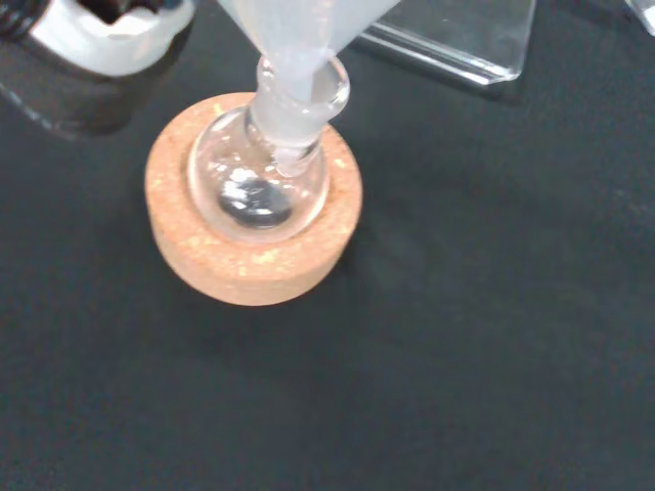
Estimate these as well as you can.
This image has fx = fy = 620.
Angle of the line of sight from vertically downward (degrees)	25 deg
